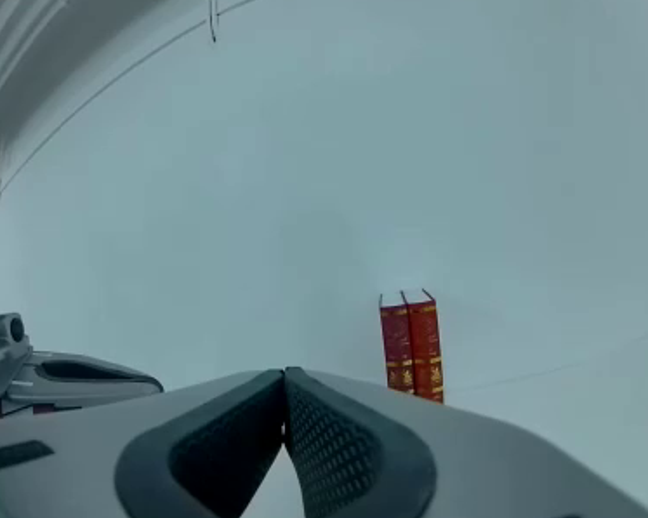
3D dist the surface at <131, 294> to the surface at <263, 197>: 624 millimeters
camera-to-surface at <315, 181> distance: 664 millimeters
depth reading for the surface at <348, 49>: 632 millimeters
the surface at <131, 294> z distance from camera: 801 millimeters
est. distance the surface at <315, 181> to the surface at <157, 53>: 944 millimeters
